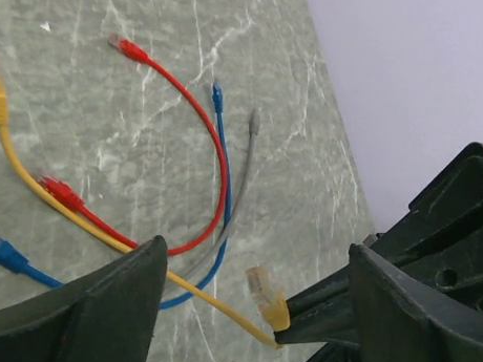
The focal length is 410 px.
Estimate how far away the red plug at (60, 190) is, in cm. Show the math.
Actual size ≈ 3.8 cm
Edges: (43, 175), (80, 208)
Apparent size = √((80 - 43)² + (208 - 175)²) = 50 px
Distance from the camera = focal length × actual size / apparent size = 410 × 3.8 / 50 = 31.2 cm
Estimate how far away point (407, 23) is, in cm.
78.3
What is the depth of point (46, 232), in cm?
31.8
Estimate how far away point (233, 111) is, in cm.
55.6
